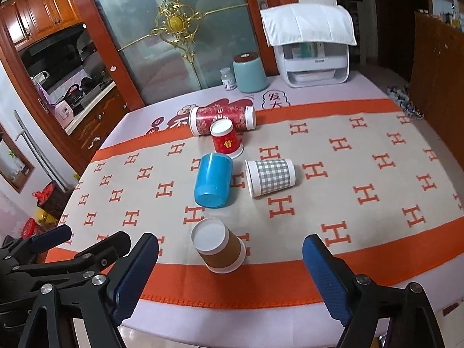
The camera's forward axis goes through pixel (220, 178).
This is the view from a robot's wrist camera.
1. Determine the 3D coordinates of the red canister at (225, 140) in the camera frame, defined as x right, y down, z forward, and express them in cm.
-1.0, -10.8, 49.9
